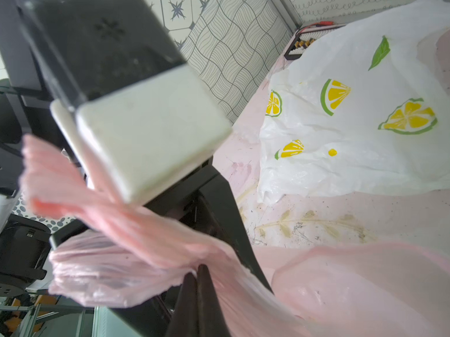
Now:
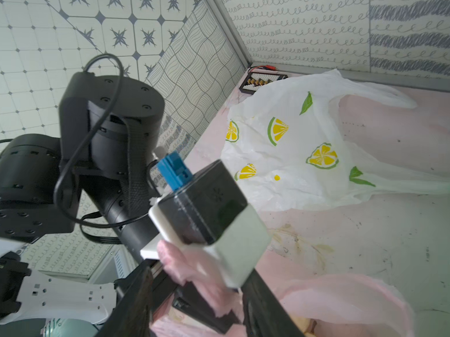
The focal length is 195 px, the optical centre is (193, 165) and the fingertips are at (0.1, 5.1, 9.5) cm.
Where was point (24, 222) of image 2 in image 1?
out of view
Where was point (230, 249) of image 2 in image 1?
[122, 126]
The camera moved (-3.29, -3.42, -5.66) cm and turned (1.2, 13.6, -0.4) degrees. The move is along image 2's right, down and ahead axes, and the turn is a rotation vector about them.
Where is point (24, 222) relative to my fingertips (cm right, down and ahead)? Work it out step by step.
Same point in image 1: out of view, so can't triangulate
Depth by eye ≈ 15.4 cm
Right of the camera ≈ -13.4 cm
Down from the camera ≈ 4.2 cm
Offset = (right, down, depth) - fingertips = (-13.4, 4.2, 15.4) - (0.1, 5.1, 9.5) = (-13.5, -0.9, 5.9) cm
Between the fingers? no
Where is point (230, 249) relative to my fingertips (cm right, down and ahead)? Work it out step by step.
Same point in image 1: (122, 126)
Lens distortion: small
Corrected for the turn = (122, 126) rotated by (-1.2, -13.6, 0.4) degrees = (64, 125)
Disparity in x = 64 - 230 = -166 px
Pixels from centre = 64 - 193 = -129 px
Depth = (focal length * move right - pixels from centre * move ahead) / disparity = (195 * (-3.29) - (-129) * (-5.66)) / (-166) = (-641.55 - 730.14) / (-166) = -1371.69 / (-166) = 8.3 cm
Right of the camera ≈ 1.5 cm
Down from the camera ≈ 3.3 cm
Offset = (right, down, depth) - fingertips = (1.5, 3.3, 8.3) - (0.1, 5.1, 9.5) = (1.4, -1.8, -1.2) cm
Between the fingers? no
